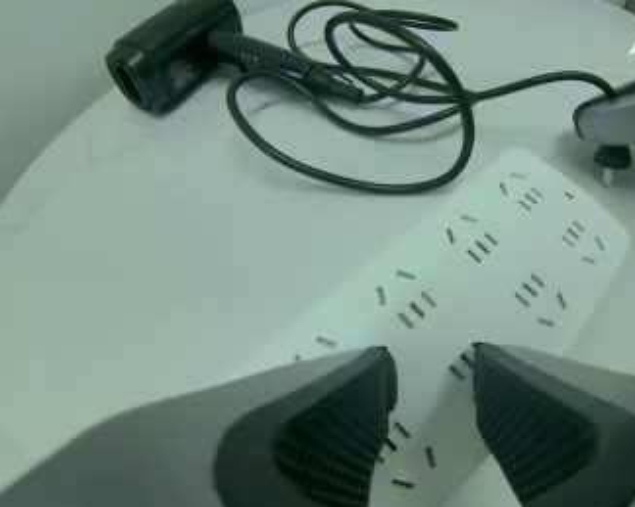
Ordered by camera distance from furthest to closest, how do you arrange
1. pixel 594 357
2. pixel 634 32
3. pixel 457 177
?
pixel 634 32, pixel 457 177, pixel 594 357

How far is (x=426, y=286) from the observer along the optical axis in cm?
13.3

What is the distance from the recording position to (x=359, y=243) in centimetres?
16.4

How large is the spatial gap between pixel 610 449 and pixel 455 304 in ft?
0.311

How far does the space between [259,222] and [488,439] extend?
16.2 cm

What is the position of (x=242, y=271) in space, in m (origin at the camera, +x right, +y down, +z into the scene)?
(-0.042, 0.010, 0.175)

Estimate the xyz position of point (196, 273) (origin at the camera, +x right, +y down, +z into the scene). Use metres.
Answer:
(-0.070, 0.012, 0.181)

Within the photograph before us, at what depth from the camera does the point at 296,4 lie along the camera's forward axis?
12.60 inches

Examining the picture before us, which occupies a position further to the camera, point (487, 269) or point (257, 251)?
point (257, 251)

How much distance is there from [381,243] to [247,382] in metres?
0.098

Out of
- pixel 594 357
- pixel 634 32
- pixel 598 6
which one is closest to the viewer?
pixel 594 357

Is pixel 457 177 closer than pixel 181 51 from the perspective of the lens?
Yes

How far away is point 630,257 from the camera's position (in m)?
0.114

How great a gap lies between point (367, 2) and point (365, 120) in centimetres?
24.2

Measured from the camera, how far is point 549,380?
0.066 metres

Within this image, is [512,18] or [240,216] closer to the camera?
[240,216]

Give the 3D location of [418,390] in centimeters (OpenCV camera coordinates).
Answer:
(4.1, 6.3, 12.5)

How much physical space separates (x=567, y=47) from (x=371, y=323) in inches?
15.18

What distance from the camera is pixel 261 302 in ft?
0.540

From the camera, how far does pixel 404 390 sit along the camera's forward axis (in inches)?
5.02

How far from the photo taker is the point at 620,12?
24.0 cm

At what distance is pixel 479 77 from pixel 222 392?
11.17 inches

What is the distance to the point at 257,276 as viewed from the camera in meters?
0.171
